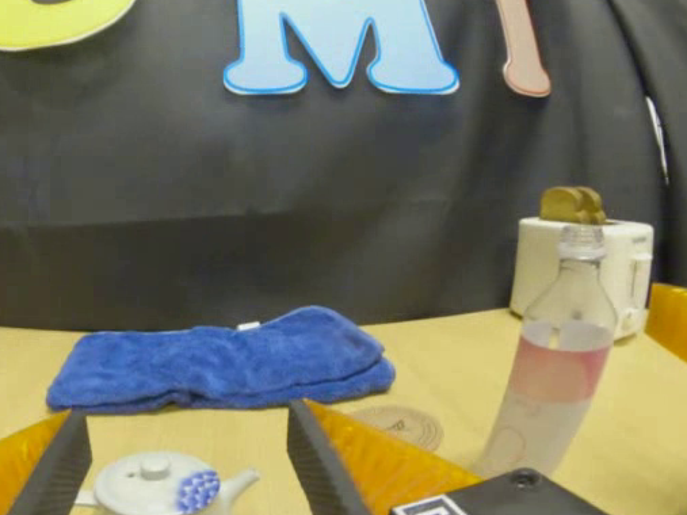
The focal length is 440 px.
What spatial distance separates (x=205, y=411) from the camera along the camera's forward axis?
382mm

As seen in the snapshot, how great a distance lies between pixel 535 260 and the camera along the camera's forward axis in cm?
64.0

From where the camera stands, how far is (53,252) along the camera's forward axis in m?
0.506

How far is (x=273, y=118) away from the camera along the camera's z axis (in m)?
0.589

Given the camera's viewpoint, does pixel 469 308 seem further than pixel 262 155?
Yes

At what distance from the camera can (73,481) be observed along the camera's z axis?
0.324 feet

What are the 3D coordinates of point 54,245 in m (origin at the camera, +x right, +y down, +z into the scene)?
(-0.396, -0.012, 0.504)

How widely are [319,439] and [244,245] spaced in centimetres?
50.6

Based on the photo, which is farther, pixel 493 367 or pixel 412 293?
pixel 412 293

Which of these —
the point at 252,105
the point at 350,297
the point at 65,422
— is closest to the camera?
the point at 65,422

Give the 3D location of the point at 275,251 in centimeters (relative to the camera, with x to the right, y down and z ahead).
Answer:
(-9.7, -1.0, 62.1)

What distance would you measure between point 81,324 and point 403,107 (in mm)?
623

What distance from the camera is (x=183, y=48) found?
531 millimetres

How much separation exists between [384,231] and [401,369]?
0.255m

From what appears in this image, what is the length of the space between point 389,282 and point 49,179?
54.2 centimetres

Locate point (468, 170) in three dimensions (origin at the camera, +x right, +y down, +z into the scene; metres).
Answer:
(0.214, -0.152, 0.687)

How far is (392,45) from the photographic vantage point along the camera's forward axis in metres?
0.621

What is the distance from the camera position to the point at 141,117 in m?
0.520

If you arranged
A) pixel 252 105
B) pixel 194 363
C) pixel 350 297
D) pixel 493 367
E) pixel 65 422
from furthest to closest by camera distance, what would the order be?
pixel 350 297 → pixel 252 105 → pixel 493 367 → pixel 194 363 → pixel 65 422

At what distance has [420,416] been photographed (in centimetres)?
38.2

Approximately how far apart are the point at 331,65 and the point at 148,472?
62.3 cm

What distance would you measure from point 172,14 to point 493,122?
55.4cm
